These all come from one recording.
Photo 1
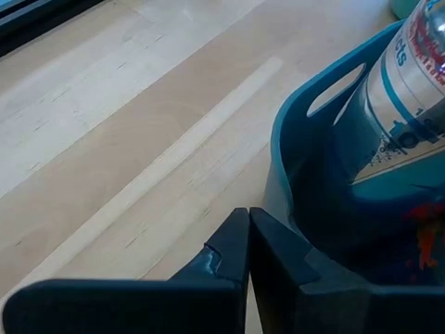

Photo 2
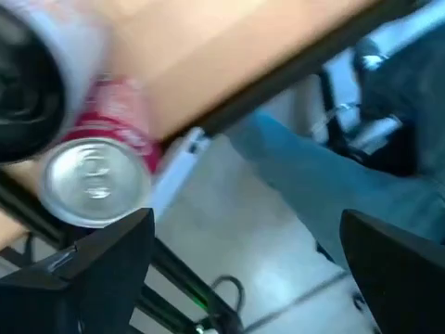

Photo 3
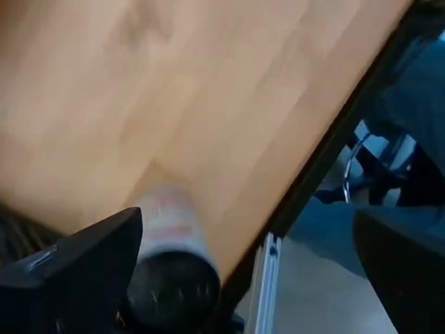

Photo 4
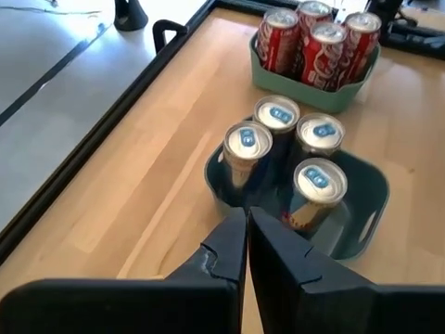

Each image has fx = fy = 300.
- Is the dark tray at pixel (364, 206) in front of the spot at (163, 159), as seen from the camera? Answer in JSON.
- {"value": true}
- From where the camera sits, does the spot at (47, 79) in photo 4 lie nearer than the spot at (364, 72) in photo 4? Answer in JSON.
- {"value": false}
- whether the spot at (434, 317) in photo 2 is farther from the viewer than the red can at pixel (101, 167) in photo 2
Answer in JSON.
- {"value": false}
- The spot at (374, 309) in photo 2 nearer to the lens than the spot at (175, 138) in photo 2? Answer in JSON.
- {"value": true}
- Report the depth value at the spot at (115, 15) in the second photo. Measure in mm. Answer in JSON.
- {"value_mm": 227}
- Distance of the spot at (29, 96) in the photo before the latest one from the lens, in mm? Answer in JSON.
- {"value_mm": 268}
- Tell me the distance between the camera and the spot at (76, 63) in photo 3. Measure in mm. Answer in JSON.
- {"value_mm": 273}
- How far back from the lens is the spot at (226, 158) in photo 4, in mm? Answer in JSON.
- {"value_mm": 336}
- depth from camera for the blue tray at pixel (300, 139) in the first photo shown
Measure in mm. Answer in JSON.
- {"value_mm": 147}
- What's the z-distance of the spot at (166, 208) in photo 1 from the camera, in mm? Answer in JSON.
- {"value_mm": 179}
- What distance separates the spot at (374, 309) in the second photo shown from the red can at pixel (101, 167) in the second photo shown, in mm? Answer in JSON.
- {"value_mm": 136}
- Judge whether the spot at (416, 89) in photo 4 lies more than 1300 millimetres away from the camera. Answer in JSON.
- {"value": false}
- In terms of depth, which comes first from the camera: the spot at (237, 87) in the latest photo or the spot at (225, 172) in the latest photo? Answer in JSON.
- {"value": "spot at (225, 172) in the latest photo"}
